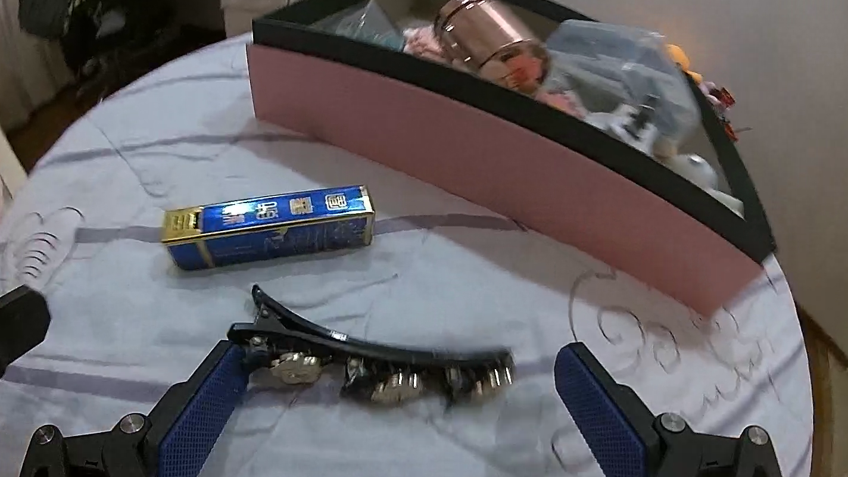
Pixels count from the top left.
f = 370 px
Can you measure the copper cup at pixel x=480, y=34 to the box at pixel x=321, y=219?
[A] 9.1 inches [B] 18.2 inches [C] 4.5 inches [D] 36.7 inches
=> [C] 4.5 inches
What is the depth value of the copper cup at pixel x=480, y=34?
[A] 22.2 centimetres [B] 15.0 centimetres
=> [B] 15.0 centimetres
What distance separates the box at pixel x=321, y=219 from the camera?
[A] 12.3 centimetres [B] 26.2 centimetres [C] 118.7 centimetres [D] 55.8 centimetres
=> [A] 12.3 centimetres
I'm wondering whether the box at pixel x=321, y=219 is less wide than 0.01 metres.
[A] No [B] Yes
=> [A] No
